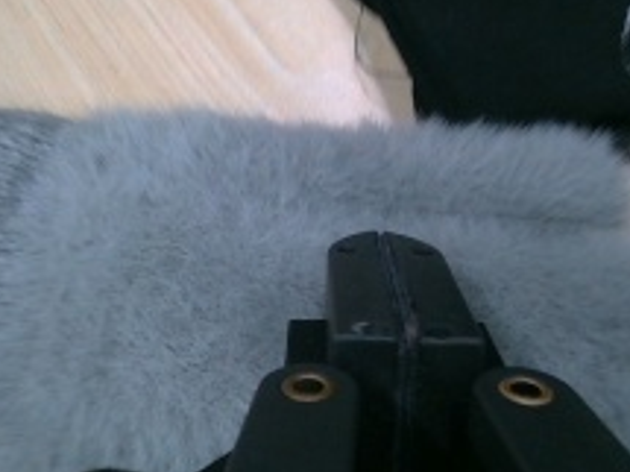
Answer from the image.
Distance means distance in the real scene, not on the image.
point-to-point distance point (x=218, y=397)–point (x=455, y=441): 45 millimeters
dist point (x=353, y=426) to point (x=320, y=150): 81 millimeters
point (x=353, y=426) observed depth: 67 millimeters
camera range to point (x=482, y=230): 128 millimeters
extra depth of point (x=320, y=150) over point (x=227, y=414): 32 millimeters
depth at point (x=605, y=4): 144 millimeters
